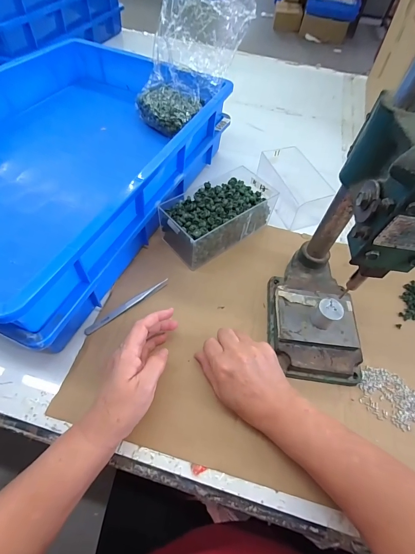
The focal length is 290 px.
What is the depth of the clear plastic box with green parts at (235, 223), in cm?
47.2
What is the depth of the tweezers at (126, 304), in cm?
40.5
